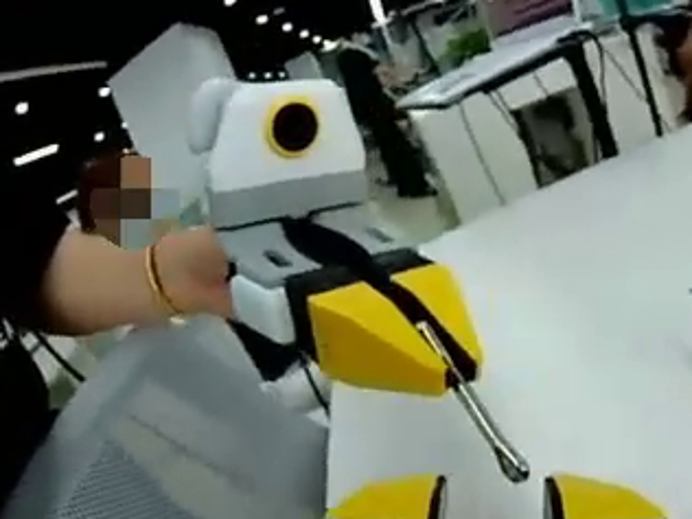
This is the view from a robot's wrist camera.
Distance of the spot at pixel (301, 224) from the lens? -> 222mm
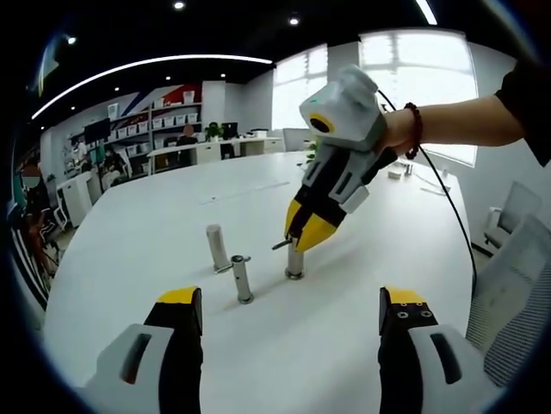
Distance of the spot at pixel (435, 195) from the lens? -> 578mm
